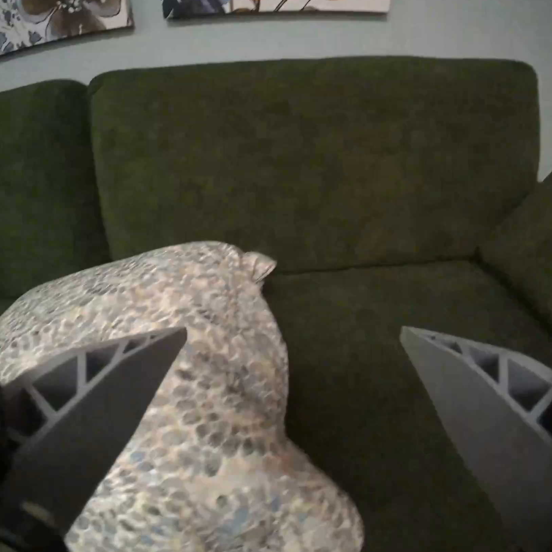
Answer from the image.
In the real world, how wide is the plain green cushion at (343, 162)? 43.2 cm
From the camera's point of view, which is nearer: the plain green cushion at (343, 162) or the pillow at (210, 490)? The pillow
